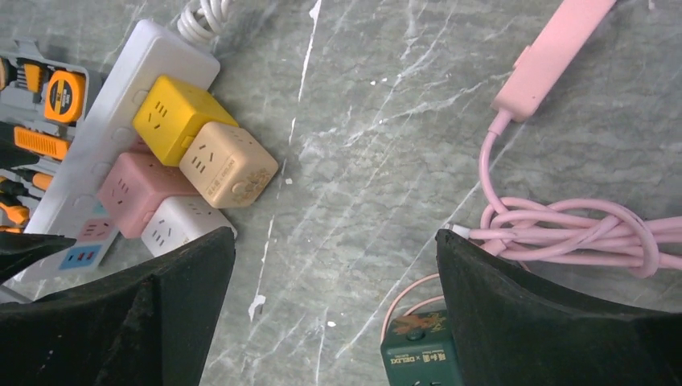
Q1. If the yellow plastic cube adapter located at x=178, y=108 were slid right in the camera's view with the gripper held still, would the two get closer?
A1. yes

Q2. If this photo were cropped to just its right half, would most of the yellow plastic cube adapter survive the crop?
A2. no

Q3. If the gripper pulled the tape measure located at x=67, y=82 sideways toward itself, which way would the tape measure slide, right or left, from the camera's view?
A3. right

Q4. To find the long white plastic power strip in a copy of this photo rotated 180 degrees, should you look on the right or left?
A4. right

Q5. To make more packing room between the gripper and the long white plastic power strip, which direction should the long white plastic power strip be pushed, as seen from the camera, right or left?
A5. left

